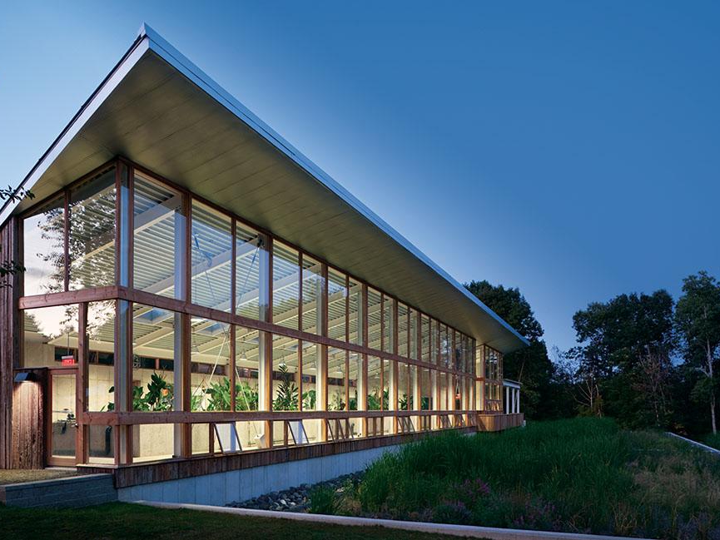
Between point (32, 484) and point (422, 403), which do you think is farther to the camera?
point (422, 403)

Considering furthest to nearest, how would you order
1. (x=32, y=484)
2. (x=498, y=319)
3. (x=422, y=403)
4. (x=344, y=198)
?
1. (x=498, y=319)
2. (x=422, y=403)
3. (x=344, y=198)
4. (x=32, y=484)

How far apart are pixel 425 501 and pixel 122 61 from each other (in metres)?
6.64

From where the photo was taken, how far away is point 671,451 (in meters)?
18.8

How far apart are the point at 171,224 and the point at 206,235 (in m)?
1.01

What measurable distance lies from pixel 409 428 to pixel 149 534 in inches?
659

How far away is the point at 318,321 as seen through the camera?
1784 cm

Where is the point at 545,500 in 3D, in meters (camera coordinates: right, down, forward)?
(2.27, 2.82, 9.28)

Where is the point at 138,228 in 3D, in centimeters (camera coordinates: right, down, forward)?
(-349, -66, 1204)

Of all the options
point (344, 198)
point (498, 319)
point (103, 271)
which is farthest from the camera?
point (498, 319)

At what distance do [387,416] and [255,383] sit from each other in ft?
25.8

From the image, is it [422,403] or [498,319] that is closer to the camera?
[422,403]

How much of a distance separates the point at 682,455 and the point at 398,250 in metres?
8.12

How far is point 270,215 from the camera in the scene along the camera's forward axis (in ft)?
48.1

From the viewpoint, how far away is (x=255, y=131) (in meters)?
11.1

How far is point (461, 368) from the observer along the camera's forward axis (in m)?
31.2

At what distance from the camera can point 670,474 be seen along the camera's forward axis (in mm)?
12948

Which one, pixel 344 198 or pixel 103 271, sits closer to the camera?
pixel 103 271

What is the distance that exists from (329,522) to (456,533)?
1.57 meters

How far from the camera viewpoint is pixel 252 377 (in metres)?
14.7

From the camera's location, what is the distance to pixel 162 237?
1255 centimetres

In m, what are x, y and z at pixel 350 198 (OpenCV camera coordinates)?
(-0.18, -1.43, 15.15)

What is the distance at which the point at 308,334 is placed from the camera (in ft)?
56.1
